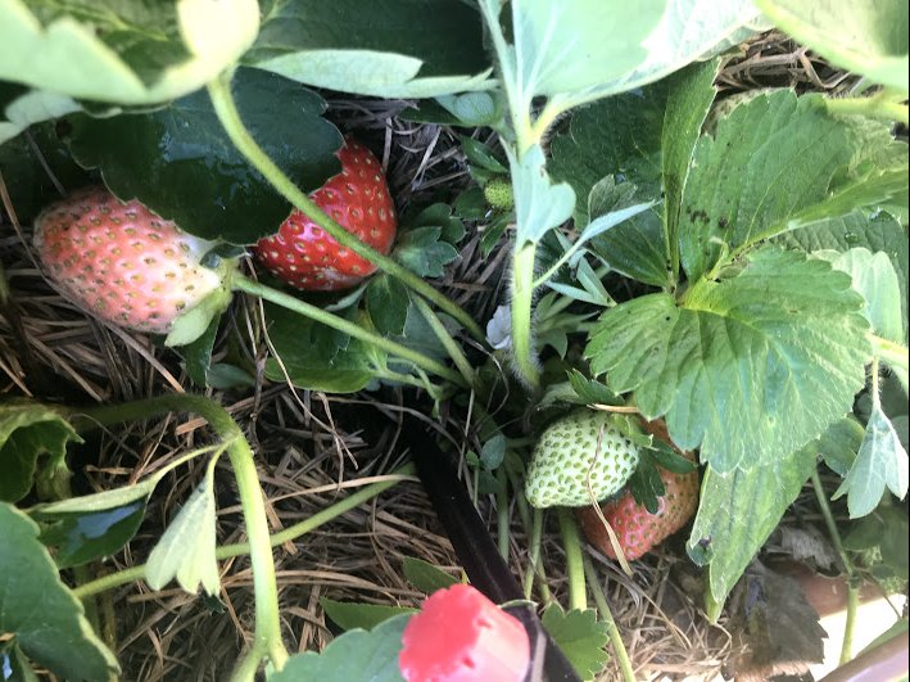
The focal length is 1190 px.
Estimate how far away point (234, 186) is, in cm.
23.3
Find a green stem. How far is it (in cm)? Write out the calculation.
Pixel: (274, 538)
Opposite edges: (76, 595), (412, 472)
Apparent size = √((412 - 76)² + (595 - 472)²) = 358 px
Actual size ≈ 8.1 cm
Distance = focal length × actual size / apparent size = 1190 × 8.1 / 358 = 26.9 cm
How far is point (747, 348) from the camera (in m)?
0.226
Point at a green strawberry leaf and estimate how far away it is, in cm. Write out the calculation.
Pixel: (742, 357)
Opposite edges: (596, 373), (868, 342)
Apparent size = √((868 - 596)² + (373 - 342)²) = 274 px
Actual size ≈ 5.2 cm
Distance = focal length × actual size / apparent size = 1190 × 5.2 / 274 = 22.6 cm
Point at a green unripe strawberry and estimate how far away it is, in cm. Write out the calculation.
Pixel: (582, 460)
Opposite edges: (525, 495), (632, 427)
Apparent size = √((632 - 525)² + (495 - 427)²) = 127 px
Actual size ≈ 2.8 cm
Distance = focal length × actual size / apparent size = 1190 × 2.8 / 127 = 26.2 cm
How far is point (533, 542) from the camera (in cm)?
28.5
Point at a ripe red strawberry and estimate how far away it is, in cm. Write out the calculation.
Pixel: (130, 265)
Opposite edges: (37, 218), (222, 308)
Apparent size = √((222 - 37)² + (308 - 218)²) = 206 px
Actual size ≈ 4.1 cm
Distance = focal length × actual size / apparent size = 1190 × 4.1 / 206 = 23.7 cm
